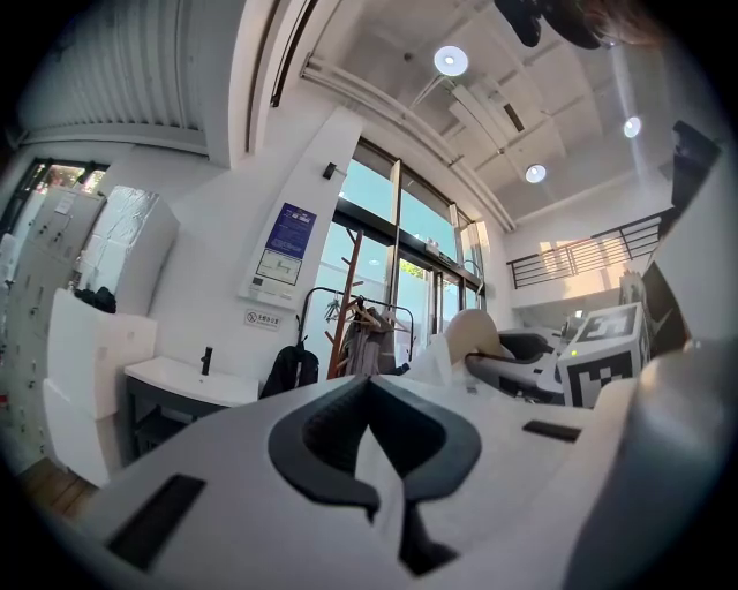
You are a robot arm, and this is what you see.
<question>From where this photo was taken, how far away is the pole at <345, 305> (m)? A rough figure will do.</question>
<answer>0.8</answer>
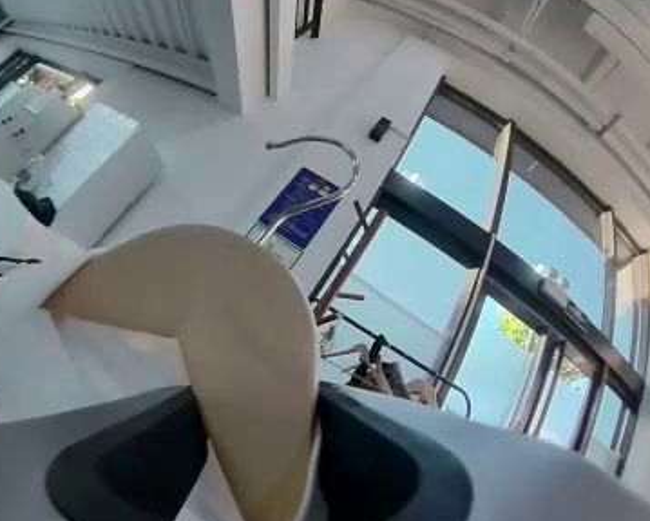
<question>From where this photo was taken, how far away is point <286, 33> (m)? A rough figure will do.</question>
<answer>1.4</answer>
